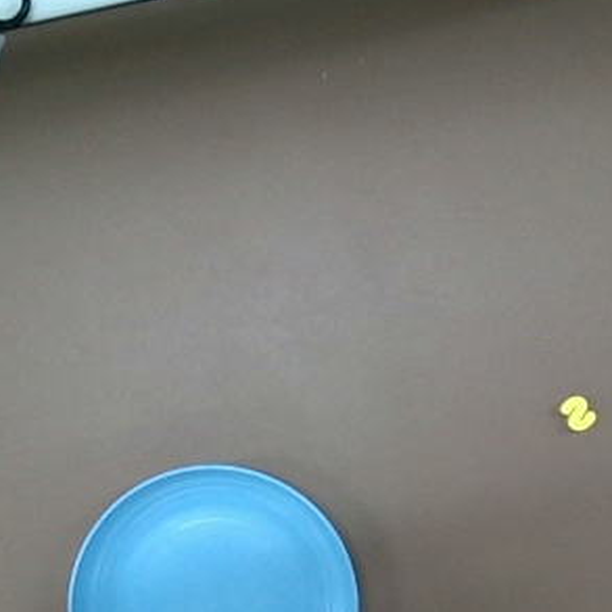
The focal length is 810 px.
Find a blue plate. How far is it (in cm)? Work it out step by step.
Location: (214, 606)
Edge pixels: (69, 608), (358, 608)
Size in pixels = 358 - 69 = 289 px
Real size ≈ 19.8 cm
Distance = focal length * real size / size in pixels = 810 * 19.8 / 289 = 55.5 cm
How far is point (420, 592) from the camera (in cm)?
58.0
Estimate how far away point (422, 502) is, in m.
0.578
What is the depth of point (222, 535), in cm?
56.8
